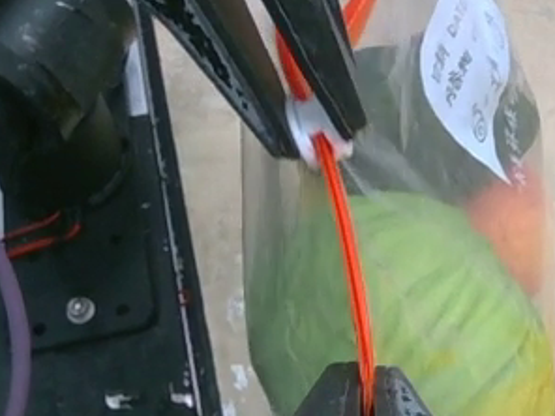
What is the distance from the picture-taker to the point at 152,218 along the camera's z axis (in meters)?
0.44

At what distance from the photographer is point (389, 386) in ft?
0.40

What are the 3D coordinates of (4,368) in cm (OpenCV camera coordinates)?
(-12.7, 7.5, 40.5)

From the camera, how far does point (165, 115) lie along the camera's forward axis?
1.577ft

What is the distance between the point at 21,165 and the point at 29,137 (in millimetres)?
34

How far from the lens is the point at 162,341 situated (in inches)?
16.12

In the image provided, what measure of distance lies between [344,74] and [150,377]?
28.2 centimetres

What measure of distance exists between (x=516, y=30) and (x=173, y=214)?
9.32 inches

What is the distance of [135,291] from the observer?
0.42 metres

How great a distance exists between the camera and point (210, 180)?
45.7 cm

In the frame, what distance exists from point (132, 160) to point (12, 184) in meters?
0.06

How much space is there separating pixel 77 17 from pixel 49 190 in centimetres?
10.7

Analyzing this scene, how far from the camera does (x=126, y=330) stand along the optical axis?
410 mm

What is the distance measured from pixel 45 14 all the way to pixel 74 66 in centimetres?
2.3

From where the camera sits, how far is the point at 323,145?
0.524 feet

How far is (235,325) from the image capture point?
41.3cm

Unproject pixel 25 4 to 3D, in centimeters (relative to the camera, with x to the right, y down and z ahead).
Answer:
(-9.9, -8.1, 33.5)

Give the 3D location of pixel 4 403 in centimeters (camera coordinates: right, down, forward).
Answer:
(-12.4, 9.0, 39.6)
